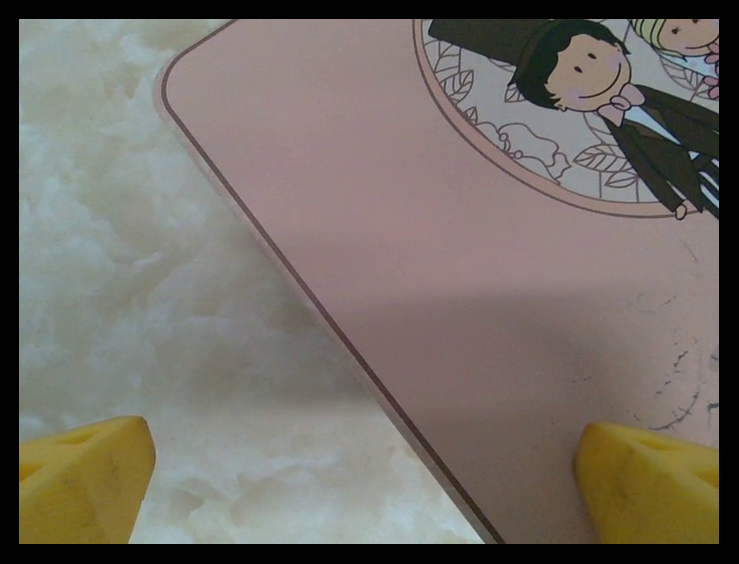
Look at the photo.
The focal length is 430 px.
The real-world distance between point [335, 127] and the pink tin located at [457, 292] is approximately 6.0 cm.
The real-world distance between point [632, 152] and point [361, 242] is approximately 7.6 cm.
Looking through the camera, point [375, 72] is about 12.9 cm away.
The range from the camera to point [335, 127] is 12.6 cm.
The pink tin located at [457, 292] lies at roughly 11.2 cm from the camera.
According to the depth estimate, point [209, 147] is 12.5 cm from the camera.
